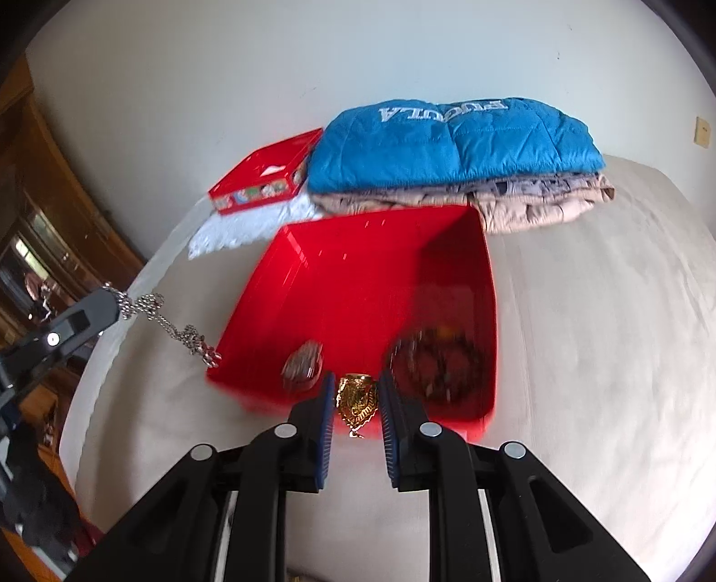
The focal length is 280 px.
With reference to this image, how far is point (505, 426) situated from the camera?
190mm

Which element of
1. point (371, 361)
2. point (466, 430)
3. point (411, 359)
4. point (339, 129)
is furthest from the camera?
point (339, 129)

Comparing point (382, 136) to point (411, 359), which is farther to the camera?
point (382, 136)

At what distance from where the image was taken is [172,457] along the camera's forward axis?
0.245 meters

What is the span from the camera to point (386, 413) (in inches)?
3.59

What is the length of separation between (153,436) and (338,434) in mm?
283

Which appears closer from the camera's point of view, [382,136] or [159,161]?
[382,136]

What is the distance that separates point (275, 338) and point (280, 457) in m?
0.269

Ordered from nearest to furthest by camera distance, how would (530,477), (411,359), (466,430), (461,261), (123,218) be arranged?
(530,477) → (466,430) → (411,359) → (461,261) → (123,218)

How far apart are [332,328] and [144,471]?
343 millimetres

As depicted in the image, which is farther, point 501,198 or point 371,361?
point 501,198

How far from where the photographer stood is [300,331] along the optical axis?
0.320 metres

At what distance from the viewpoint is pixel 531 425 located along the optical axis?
18.2 cm

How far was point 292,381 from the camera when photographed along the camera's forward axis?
0.266 m

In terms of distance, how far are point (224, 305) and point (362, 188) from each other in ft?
0.912

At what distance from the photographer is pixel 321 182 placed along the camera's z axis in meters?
0.421

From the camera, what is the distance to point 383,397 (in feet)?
0.330

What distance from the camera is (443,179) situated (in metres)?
0.352

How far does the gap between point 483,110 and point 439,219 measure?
0.763 ft

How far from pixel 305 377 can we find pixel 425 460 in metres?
0.216

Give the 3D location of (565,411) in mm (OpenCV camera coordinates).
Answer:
(182, 101, 176)

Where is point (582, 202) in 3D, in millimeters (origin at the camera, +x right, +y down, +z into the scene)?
(328, -136, 297)

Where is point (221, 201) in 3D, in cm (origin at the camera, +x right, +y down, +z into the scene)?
(-30.3, -20.3, 54.8)
